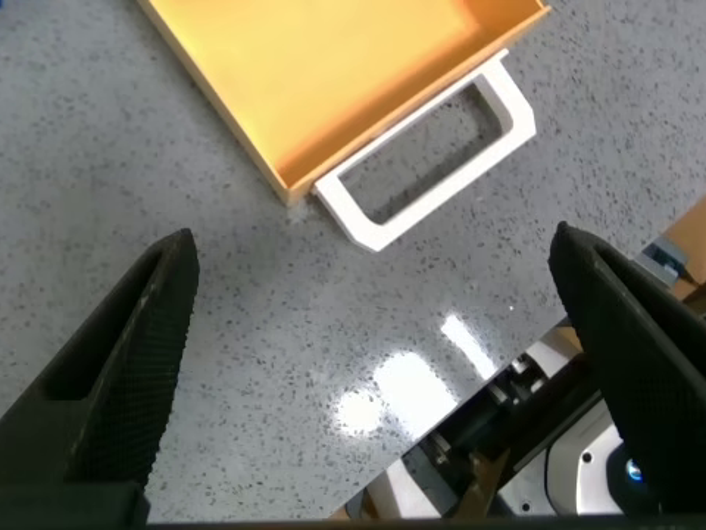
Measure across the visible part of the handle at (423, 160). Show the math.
Physical size: about 14.7 cm
Edges: (338, 222), (520, 92)
Size in the image = sqrt((520 - 338)^2 + (222 - 92)^2) = 224 px
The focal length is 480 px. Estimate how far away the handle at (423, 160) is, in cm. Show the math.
Distance from the camera = focal length * physical size / size in the image = 480 * 14.7 / 224 = 31.5 cm
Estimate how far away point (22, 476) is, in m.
0.061
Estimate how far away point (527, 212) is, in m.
0.339
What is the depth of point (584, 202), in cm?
34.4
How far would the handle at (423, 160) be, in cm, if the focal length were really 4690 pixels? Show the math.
Distance from the camera = focal length * physical size / size in the image = 4690 * 14.7 / 224 = 307.8 cm
